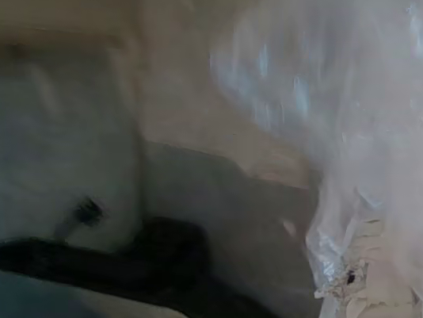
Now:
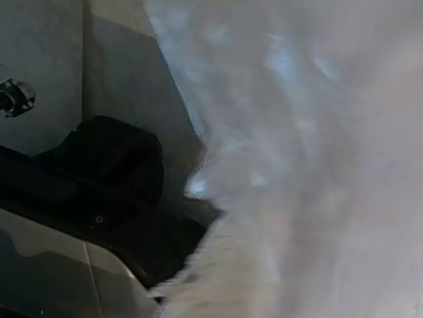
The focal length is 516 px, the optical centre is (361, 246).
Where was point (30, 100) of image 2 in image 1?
[104, 210]
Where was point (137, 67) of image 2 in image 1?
[182, 173]
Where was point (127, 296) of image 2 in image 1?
out of view
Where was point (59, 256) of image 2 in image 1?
out of view
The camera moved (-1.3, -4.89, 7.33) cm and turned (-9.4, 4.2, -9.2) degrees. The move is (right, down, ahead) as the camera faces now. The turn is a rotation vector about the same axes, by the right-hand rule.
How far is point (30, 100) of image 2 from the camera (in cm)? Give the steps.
Same point in image 1: (104, 210)
Lens distortion: small
Without the rotation = (104, 210) rotated by (9.4, -4.2, 9.2) degrees = (62, 73)
Disparity in x = 62 - 30 = 32 px
Pixels from centre = 62 - 361 = -299 px
Depth = (focal length × move right - pixels from centre × move ahead) / disparity = (516 × (-1.3) - (-299) × 7.33) / 32 = (-670.8 - (-2191.67)) / 32 = 1520.87 / 32 = 47.5 cm
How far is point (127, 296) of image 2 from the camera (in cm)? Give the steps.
Same point in image 1: out of view, so can't triangulate
Depth by eye ≈ 39.6 cm
